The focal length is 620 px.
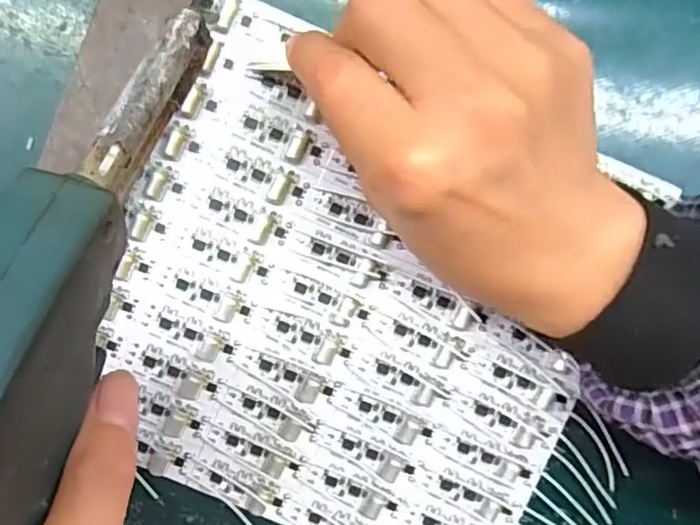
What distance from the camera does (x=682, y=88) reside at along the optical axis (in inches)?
11.36

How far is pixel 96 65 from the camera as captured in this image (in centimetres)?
21.8

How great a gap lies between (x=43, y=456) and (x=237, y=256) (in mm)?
126

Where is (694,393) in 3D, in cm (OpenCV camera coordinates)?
(10.6, 4.3, 22.9)

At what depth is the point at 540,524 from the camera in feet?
0.957

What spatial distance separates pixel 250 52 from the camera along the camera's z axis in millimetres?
246

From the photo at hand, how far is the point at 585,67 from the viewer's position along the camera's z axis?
0.198 m

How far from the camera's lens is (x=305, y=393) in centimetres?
26.1

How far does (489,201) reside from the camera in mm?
190

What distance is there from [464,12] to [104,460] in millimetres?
164

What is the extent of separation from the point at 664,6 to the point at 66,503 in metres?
0.289

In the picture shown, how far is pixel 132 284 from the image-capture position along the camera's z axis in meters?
0.243

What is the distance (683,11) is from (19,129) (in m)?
0.271

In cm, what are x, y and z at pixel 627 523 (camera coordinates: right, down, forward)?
(11.5, 11.5, 30.1)

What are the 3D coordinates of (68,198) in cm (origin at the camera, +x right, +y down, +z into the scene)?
(-6.7, -1.5, 13.4)

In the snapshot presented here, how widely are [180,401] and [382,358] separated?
0.288 feet

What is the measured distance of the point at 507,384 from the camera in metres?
0.283
